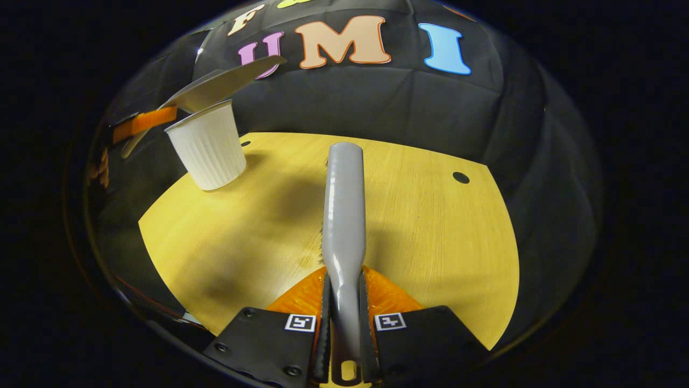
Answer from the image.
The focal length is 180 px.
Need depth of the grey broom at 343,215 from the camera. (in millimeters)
The camera is 135 mm from the grey broom at 343,215.
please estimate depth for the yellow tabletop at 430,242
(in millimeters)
It's about 253 mm away.
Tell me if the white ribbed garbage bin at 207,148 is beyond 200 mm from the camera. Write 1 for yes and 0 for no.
1
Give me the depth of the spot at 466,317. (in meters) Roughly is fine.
That's 0.16 m.
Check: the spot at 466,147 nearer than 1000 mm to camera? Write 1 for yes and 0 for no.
1
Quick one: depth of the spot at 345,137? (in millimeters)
It's about 562 mm away.
